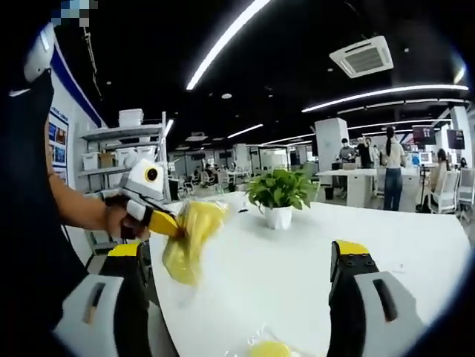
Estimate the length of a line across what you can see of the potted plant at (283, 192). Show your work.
Actual size ≈ 27.3 cm
Endpoints: (264, 209), (305, 175)
Size in the image = √((305 - 264)² + (209 - 175)²) = 53 px
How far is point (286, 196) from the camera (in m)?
0.729
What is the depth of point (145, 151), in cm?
189.8
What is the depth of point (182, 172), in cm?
543.4
